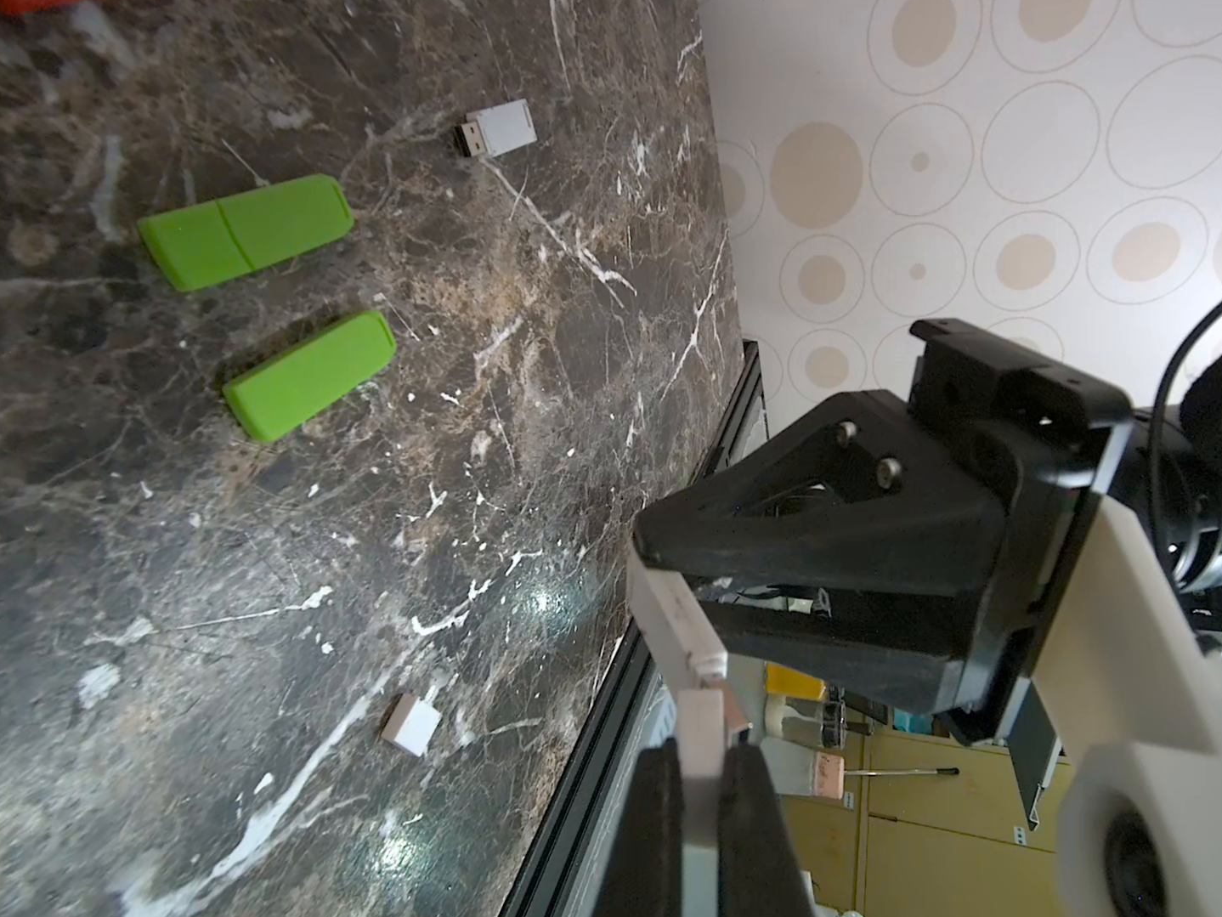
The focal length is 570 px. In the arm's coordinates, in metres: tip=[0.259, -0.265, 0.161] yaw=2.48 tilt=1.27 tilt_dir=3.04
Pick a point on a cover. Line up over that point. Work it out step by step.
Cover: pixel (700, 732)
Spot straight below the gripper: (696, 776)
Gap right in the picture ≈ -0.003 m
Gap up in the picture ≈ 0.008 m
Picture right, in the arm's axes = (cos(yaw), sin(yaw)) = (cos(2.48), sin(2.48)) = (-0.789, 0.614)
Picture up, in the arm's axes = (-sin(yaw), cos(yaw)) = (-0.614, -0.789)
Move = gap right × picture right + gap up × picture up = -0.003 × (-0.789, 0.614) + 0.008 × (-0.614, -0.789) = (-0.003, -0.008) m
Goal = tip + move = (0.259, -0.265) + (-0.003, -0.008) = (0.256, -0.273) m
Distance to move = √((-0.003)² + (-0.008)²) = 0.009 m
Lined up before moving (within 0.02 m)? 0.009 < 0.02, so yes
